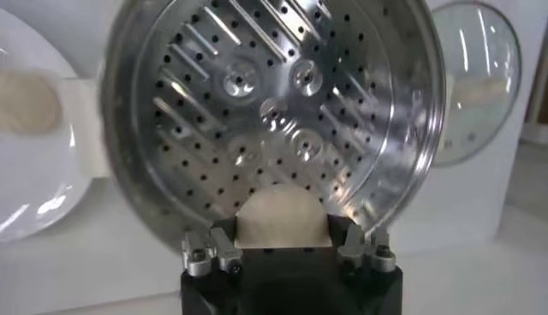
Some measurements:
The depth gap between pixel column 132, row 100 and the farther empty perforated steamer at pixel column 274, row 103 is 41 millimeters.
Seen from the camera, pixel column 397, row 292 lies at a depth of 142 millimeters.
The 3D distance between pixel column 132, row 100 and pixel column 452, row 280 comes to 630 millimeters.
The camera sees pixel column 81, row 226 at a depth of 436 millimeters.
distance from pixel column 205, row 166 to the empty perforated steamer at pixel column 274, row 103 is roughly 101 millimeters
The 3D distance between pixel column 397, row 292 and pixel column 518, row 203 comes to 712 millimeters.
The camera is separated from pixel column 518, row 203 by 647 millimeters.
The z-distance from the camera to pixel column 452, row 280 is 549 millimeters.
